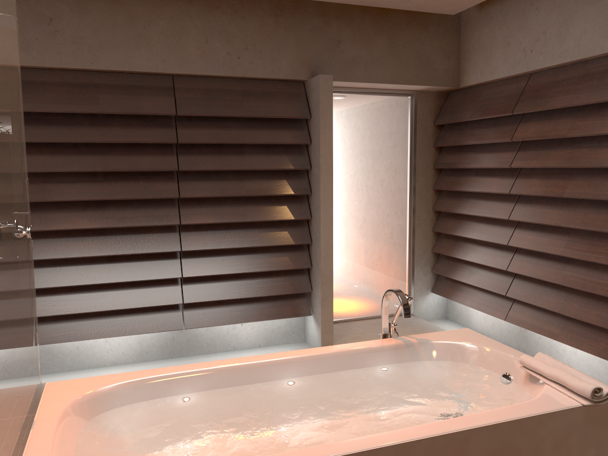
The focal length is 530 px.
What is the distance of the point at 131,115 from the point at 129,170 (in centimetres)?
39

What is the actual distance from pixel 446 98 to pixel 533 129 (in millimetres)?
1221

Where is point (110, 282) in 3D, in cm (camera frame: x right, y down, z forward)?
(-132, 37, 358)

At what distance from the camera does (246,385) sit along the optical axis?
226 cm

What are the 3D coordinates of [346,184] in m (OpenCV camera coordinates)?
(0.36, -0.37, 4.48)

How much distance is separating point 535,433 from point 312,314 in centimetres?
243

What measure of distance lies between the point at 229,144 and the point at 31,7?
1.50 m

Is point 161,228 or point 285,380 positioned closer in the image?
point 285,380

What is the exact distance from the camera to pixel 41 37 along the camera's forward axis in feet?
11.0

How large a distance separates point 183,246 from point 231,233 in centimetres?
36

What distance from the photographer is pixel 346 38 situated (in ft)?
13.3

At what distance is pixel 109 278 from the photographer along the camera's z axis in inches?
141

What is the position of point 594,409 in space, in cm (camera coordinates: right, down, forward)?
(104, 65, 188)

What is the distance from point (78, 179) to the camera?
351cm

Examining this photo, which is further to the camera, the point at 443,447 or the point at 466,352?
the point at 466,352

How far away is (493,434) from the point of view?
5.69 feet

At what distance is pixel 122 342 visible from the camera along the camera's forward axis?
3816mm

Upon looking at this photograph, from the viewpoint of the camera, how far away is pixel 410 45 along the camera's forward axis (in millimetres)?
4234

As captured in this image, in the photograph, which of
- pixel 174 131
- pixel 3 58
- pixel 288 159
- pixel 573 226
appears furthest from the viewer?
pixel 288 159

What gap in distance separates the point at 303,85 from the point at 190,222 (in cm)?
136

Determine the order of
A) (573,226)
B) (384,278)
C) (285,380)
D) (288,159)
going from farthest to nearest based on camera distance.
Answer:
1. (384,278)
2. (288,159)
3. (573,226)
4. (285,380)

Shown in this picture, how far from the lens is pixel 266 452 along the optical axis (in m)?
1.73

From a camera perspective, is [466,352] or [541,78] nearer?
[466,352]
